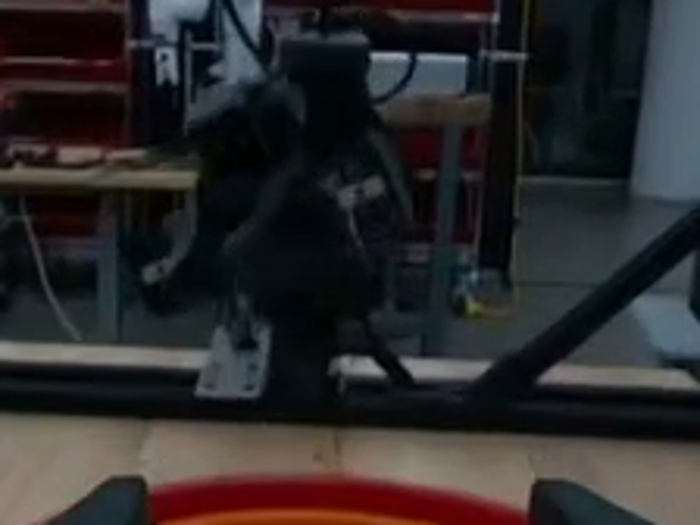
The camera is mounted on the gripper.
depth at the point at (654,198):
511.8 centimetres
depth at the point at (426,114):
302.7 centimetres
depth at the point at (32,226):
358.4 centimetres
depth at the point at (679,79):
508.8 centimetres
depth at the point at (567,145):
505.8 centimetres
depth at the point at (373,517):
39.5 centimetres
